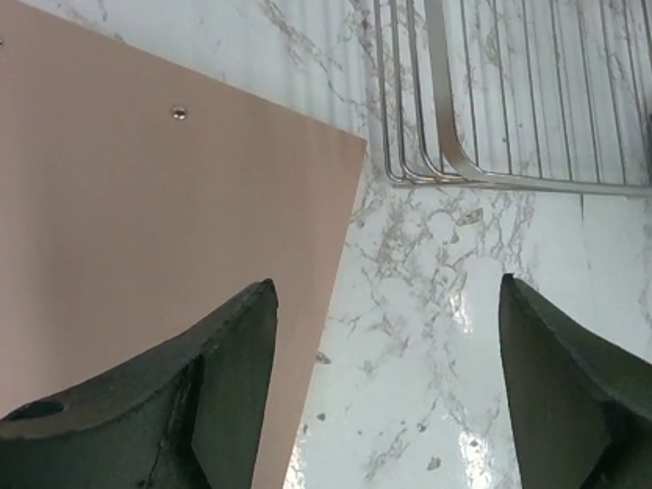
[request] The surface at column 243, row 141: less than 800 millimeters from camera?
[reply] Yep.
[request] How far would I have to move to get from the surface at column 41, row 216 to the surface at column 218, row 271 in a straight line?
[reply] 89 millimeters.
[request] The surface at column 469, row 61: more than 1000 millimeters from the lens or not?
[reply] Nope.
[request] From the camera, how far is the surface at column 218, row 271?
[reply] 339 millimeters.
